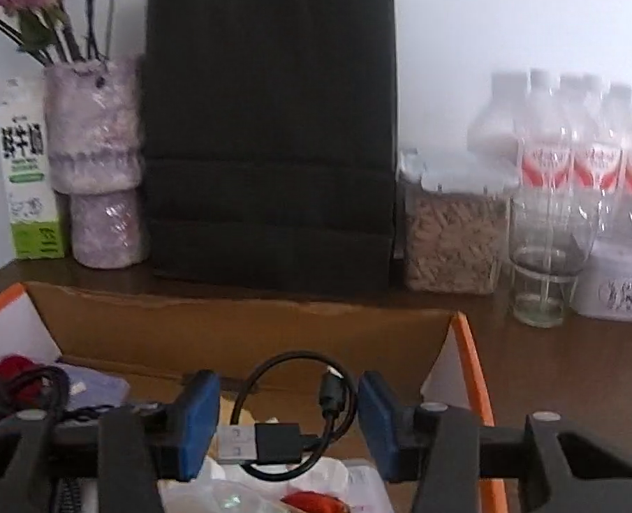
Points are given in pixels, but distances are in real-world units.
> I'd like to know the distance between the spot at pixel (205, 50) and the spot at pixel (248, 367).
12.3 in
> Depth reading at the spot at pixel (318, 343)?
13.7 in
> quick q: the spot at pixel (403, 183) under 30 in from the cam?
Yes
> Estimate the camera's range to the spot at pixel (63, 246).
24.0 in
